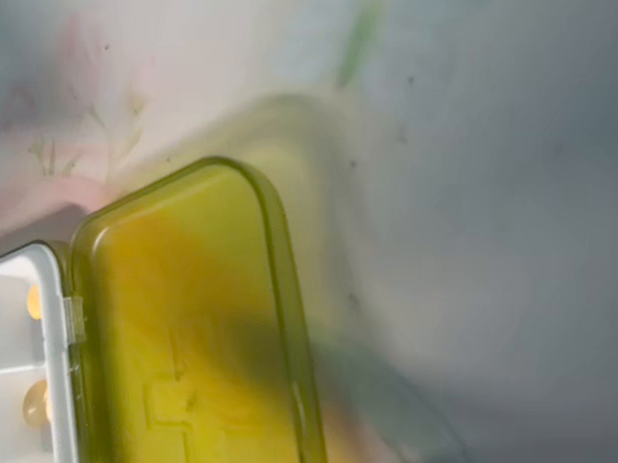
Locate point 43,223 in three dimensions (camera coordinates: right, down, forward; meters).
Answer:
(-0.088, -0.003, 0.154)

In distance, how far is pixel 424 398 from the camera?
9.6 centimetres

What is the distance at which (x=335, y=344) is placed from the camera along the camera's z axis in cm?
10.4

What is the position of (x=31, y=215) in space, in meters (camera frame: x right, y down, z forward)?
(-0.095, -0.006, 0.158)

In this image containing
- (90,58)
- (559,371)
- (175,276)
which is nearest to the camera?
(559,371)

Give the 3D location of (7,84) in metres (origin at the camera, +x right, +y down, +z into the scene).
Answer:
(-0.112, -0.053, 0.170)

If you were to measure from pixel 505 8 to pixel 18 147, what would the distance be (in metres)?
0.150

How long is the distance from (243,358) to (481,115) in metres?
0.058

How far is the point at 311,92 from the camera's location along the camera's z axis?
11.0 centimetres

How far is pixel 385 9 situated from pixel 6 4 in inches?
5.85

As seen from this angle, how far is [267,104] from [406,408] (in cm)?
6.3

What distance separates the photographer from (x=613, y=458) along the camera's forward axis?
8.5cm

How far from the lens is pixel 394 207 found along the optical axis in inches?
3.96

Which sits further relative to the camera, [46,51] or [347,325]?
[46,51]

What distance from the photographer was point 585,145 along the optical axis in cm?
8.9

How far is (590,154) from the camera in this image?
8.8 centimetres

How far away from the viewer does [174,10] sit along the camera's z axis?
129 mm

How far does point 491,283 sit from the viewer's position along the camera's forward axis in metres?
0.093

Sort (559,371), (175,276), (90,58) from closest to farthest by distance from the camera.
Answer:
(559,371)
(175,276)
(90,58)

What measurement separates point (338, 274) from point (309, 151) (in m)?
0.024

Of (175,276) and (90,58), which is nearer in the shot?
(175,276)

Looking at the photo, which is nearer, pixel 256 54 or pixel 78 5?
pixel 256 54
